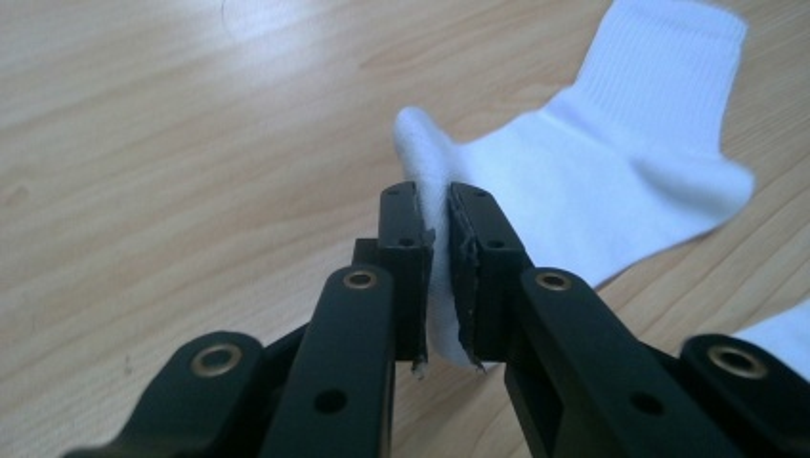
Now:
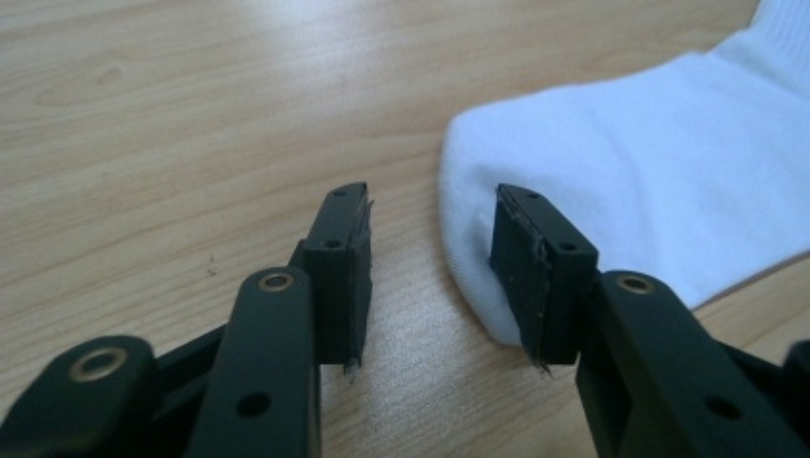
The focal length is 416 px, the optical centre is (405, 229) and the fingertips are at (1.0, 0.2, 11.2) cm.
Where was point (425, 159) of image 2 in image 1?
[302, 242]
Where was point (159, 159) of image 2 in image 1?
[73, 273]
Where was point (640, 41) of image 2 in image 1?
[488, 100]
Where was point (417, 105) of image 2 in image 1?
[296, 188]
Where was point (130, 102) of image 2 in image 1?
[41, 220]
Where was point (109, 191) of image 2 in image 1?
[31, 310]
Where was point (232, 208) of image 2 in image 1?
[141, 311]
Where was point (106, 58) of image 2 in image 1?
[12, 178]
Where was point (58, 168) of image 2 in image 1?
out of view
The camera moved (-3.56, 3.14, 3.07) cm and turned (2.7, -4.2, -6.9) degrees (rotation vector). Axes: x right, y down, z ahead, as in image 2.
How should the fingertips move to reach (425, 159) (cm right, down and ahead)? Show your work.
In image 1: (302, 242)
Lens distortion: small
With the camera's turn undone = (302, 242) rotated by (-2.7, 4.2, 6.9) degrees = (332, 251)
Disparity in x = 332 - 425 = -93 px
Pixels from centre = 332 - 405 = -73 px
Depth = (focal length * move right - pixels from centre * move ahead) / disparity = (416 * (-3.56) - (-73) * 3.07) / (-93) = (-1480.96 - (-224.11)) / (-93) = -1256.85 / (-93) = 13.5 cm
Right of the camera = (x - centre x) * depth / focal length = (425 - 405) * 13.5 / 416 = 0.6 cm
Down from the camera = (y - centre y) * depth / focal length = (159 - 229) * 13.5 / 416 = -2.3 cm
Offset = (right, down, depth) - fingertips = (0.6, -2.3, 13.5) - (1.0, 0.2, 11.2) = (-0.4, -2.5, 2.3) cm
Between the fingers? no
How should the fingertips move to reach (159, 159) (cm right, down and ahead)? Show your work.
In image 1: (73, 273)
Lens distortion: small
With the camera's turn undone = (73, 273) rotated by (-2.7, 4.2, 6.9) degrees = (115, 253)
Disparity in y = 253 - 159 = 94 px
Pixels from centre = 253 - 229 = 24 px
Depth = (focal length * move down - pixels from centre * move ahead) / disparity = (416 * 3.14 - 24 * 3.07) / 94 = (1306.24 - 73.68) / 94 = 1232.56 / 94 = 13.1 cm
Right of the camera = (x - centre x) * depth / focal length = (159 - 405) * 13.1 / 416 = -7.7 cm
Down from the camera = (y - centre y) * depth / focal length = (159 - 229) * 13.1 / 416 = -2.2 cm
Offset = (right, down, depth) - fingertips = (-7.7, -2.2, 13.1) - (1.0, 0.2, 11.2) = (-8.7, -2.4, 1.9) cm
Between the fingers? no
